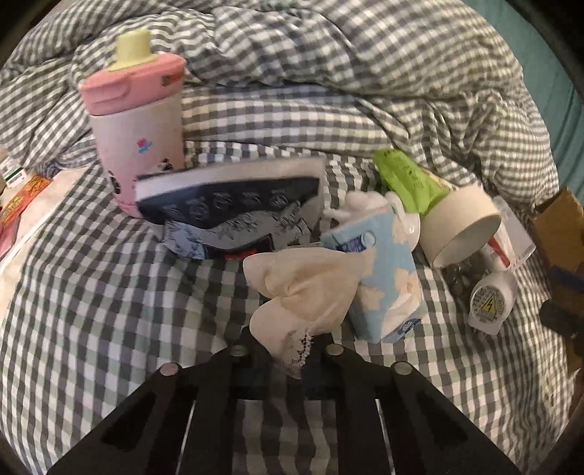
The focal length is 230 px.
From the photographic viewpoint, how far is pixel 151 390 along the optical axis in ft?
0.182

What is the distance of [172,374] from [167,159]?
0.160 metres

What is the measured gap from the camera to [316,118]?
22.0cm

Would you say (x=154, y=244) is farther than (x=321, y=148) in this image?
No

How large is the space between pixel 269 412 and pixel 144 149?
18.6 cm

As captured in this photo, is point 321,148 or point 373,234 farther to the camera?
point 321,148

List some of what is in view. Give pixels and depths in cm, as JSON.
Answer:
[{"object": "crumpled cream cloth", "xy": [303, 292], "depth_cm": 9.4}]

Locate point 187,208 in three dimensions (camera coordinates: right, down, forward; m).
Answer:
(-0.053, -0.023, 0.116)

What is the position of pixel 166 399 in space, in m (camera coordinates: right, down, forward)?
(-0.037, 0.048, 0.053)

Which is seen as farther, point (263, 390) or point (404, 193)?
point (404, 193)

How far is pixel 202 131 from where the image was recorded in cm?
21.1

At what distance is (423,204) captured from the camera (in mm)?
148

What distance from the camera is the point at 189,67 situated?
6.56 inches

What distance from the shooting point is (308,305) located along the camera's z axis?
92 mm

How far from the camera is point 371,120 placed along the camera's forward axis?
0.762ft

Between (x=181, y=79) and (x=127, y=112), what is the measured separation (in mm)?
48

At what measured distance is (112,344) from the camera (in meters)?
0.100

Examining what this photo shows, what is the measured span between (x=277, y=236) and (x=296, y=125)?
0.477ft
